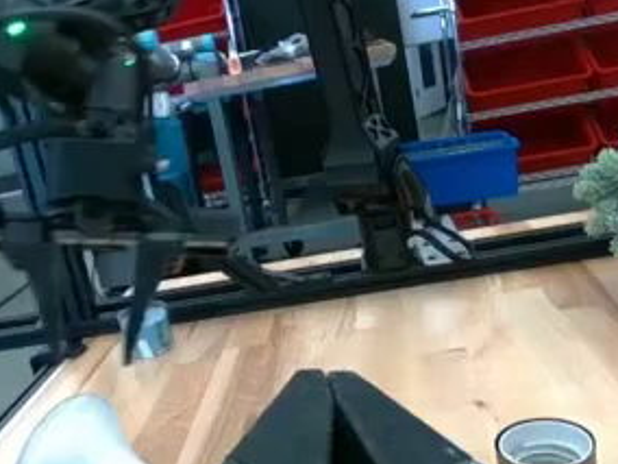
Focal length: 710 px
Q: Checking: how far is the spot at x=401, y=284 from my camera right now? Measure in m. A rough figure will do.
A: 0.74 m
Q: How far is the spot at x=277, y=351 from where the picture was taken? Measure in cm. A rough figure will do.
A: 64 cm
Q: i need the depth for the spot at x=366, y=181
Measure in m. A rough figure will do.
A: 0.72 m
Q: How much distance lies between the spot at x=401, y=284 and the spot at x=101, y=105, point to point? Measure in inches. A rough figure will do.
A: 16 in
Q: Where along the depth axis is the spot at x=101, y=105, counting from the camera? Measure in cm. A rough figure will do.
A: 43 cm
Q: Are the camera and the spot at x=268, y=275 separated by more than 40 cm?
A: Yes
